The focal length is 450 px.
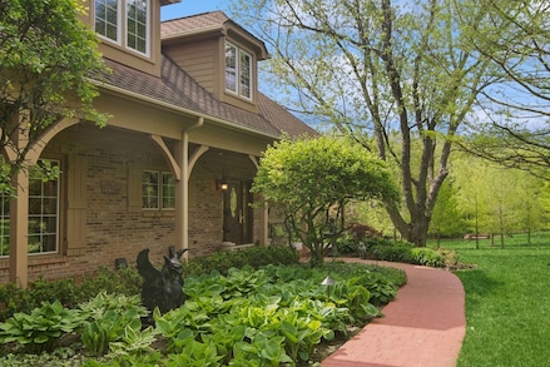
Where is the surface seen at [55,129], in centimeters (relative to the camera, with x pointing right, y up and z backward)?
(-270, 65, -596)

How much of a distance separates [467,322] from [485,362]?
5.79ft

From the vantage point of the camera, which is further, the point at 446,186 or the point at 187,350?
the point at 446,186

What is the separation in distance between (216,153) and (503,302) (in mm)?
7715

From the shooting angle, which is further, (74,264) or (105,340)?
(74,264)

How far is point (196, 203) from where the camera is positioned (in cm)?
1115

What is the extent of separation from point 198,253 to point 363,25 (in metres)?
8.06

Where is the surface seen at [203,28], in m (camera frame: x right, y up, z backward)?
(-1.67, 3.72, -11.32)

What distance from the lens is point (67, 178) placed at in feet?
27.1

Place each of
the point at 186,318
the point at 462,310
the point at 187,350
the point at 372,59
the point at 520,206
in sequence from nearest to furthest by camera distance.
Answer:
the point at 187,350 < the point at 186,318 < the point at 462,310 < the point at 372,59 < the point at 520,206

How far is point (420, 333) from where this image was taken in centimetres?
536

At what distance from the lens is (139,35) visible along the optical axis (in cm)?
948

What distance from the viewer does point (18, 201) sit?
236 inches

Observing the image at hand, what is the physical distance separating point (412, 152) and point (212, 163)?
16.1 metres

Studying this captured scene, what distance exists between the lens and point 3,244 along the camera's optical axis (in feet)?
24.5

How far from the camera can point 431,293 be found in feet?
25.7

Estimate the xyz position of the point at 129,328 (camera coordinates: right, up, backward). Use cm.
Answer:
(-145, -147, -459)

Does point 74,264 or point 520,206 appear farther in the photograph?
point 520,206

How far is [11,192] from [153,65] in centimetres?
561

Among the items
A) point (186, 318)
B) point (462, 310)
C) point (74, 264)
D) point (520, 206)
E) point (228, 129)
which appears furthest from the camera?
point (520, 206)

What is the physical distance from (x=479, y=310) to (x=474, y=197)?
14.2 meters

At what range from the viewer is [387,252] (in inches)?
496

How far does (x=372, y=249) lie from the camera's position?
12.9 m
